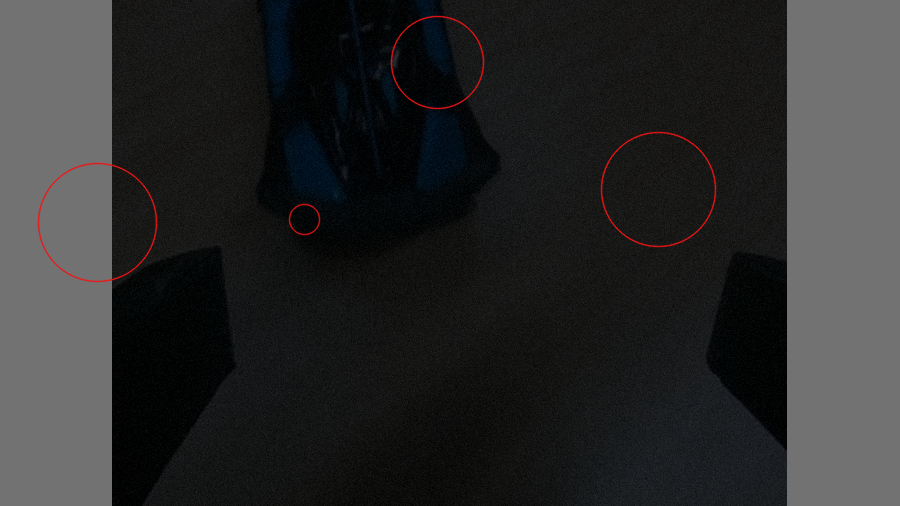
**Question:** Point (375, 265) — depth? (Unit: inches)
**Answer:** 6.4

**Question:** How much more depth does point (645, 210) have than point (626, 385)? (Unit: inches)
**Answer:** 0.9

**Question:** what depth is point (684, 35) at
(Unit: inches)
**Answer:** 8.2

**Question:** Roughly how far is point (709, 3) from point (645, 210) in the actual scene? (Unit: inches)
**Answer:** 4.3

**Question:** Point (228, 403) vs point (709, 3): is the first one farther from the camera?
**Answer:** No

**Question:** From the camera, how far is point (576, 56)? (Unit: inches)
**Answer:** 7.9

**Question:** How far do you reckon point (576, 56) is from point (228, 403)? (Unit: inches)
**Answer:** 7.0

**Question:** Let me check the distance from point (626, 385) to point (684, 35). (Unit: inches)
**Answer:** 5.8

